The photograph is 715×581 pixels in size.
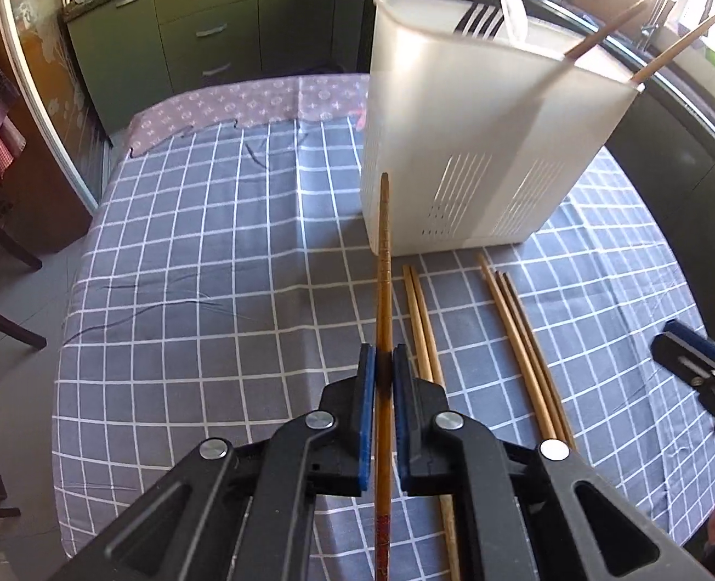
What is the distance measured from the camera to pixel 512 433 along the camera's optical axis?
7.08 inches

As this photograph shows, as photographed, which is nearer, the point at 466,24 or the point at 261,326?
the point at 466,24

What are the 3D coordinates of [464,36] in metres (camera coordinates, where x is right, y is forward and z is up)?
(0.036, 0.090, 0.090)

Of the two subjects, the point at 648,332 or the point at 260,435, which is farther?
the point at 648,332

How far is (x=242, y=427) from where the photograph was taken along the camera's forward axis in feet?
0.576

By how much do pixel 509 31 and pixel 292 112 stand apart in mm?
235

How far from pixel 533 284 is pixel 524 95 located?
153 millimetres

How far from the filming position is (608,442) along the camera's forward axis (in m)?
0.174

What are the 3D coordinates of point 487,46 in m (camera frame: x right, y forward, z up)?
(0.046, 0.093, 0.089)

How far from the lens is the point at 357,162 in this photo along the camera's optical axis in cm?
27.5

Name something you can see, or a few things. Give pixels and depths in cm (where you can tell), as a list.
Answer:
- white utensil holder (472,150): 14.5 cm
- grey-blue checked cloth (193,265): 22.1 cm
- dark brown chopstick (383,254)

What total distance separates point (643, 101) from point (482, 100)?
0.745 metres

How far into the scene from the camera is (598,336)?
212 mm

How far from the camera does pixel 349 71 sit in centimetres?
151.0

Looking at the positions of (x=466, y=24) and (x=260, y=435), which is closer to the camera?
(x=466, y=24)

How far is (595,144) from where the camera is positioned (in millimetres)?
144

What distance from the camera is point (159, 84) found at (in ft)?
3.866

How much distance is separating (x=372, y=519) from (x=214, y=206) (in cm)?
24.4
